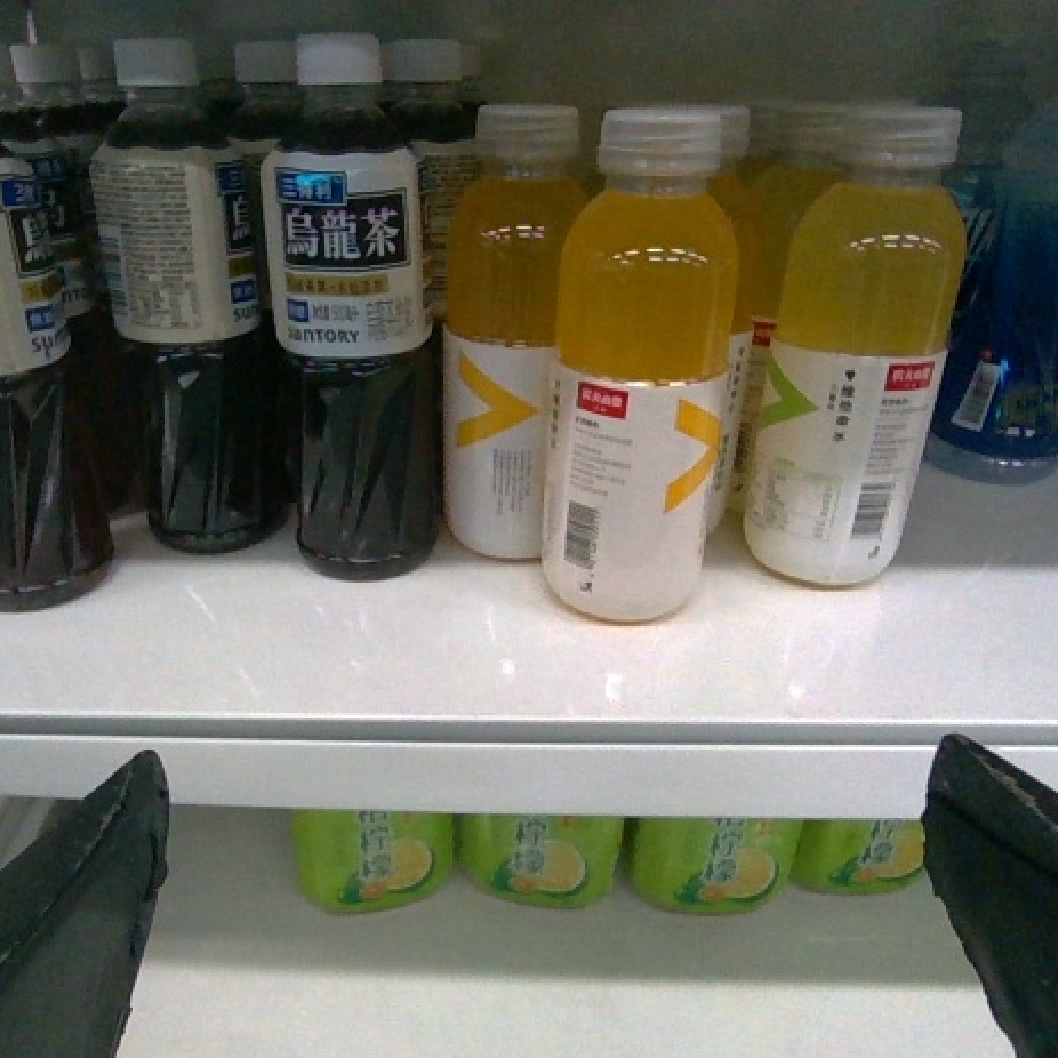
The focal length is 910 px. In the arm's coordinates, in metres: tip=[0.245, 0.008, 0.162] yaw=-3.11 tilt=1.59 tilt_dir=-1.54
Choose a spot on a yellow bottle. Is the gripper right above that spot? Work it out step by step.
Yellow bottle: at (652, 263)
Going straight down, the gripper lands: below the image
Gap right in the image ≈ 0.054 m
Gap up in the image ≈ 0.244 m
Image right, in the arm's axes = (cos(yaw), sin(yaw)) = (cos(-3.11), sin(-3.11)) = (-1.000, -0.032)
Image up, in the arm's axes = (-sin(yaw), cos(yaw)) = (0.032, -1.000)
Move = gap right × image right + gap up × image up = 0.054 × (-1.000, -0.032) + 0.244 × (0.032, -1.000) = (-0.046, -0.246) m
Target = tip + move = (0.245, 0.008) + (-0.046, -0.246) = (0.199, -0.238) m
Distance to move = √((-0.046)² + (-0.246)²) = 0.250 m
Lined up (within 0.02 m)? 0.250 ≥ 0.02, so no
